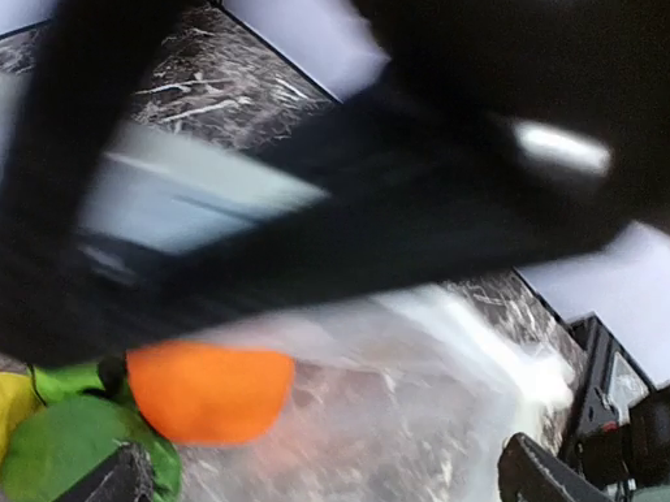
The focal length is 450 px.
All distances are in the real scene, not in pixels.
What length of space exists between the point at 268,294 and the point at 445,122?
2.5 centimetres

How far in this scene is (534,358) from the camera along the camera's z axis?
1.440ft

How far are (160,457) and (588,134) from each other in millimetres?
211

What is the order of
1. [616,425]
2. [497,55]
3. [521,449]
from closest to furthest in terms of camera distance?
1. [497,55]
2. [521,449]
3. [616,425]

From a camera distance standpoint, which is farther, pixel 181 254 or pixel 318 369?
pixel 318 369

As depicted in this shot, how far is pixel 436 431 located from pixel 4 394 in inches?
12.19

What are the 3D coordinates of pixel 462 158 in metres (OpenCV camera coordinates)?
(0.012, -0.009, 0.042)

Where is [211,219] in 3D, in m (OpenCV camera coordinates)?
(-0.013, -0.003, 0.046)

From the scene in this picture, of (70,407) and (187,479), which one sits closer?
(70,407)

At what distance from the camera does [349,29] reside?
52.9 cm

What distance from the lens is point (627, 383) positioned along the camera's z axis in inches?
19.41

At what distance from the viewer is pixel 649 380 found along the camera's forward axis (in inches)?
20.78

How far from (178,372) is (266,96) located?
36.1cm

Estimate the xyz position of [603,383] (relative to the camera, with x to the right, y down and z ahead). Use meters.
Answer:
(0.331, 0.165, 0.468)

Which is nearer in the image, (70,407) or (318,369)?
(70,407)

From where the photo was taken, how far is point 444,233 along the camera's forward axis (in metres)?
0.044

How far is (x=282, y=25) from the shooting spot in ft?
1.886

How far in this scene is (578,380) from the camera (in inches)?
17.93

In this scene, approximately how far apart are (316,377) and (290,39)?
47.2 centimetres

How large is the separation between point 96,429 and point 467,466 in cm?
29.0

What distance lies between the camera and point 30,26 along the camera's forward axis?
0.373 m

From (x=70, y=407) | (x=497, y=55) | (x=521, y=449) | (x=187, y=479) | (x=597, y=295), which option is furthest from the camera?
(x=597, y=295)

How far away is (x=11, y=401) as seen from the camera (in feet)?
0.603
